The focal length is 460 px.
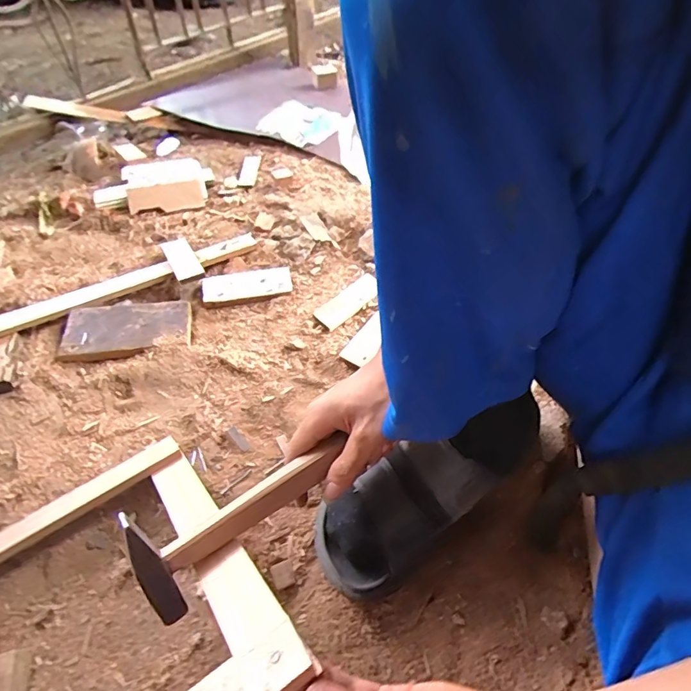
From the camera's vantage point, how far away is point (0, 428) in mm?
515

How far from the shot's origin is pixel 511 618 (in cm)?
40.5

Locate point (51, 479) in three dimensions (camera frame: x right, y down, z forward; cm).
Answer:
(-30.7, 14.0, 47.8)

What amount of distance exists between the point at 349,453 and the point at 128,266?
1.750 ft

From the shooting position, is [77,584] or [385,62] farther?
[77,584]

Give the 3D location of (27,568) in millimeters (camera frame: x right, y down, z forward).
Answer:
(-294, 206, 422)

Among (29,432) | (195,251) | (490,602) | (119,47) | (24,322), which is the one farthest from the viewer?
(119,47)

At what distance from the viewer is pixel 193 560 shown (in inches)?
12.87

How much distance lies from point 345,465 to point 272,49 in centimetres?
127.6

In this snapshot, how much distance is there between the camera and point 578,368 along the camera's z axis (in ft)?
1.024

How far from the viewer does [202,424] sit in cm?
52.2

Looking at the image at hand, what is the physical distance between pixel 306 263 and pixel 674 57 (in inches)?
22.56

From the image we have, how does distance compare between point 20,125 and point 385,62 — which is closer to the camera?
point 385,62

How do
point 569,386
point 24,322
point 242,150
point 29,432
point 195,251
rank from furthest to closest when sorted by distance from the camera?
point 242,150 > point 195,251 > point 24,322 > point 29,432 > point 569,386

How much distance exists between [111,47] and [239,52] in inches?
36.72

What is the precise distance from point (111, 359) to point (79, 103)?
31.17 inches

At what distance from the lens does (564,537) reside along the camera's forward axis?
0.438 meters

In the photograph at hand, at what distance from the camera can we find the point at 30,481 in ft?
1.557

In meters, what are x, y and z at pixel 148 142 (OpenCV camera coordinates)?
(-0.459, -0.473, 1.065)

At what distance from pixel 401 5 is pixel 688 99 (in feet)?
0.368

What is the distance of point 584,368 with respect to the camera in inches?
12.16

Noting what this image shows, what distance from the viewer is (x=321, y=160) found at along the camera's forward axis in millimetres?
904

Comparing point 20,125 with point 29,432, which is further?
point 20,125
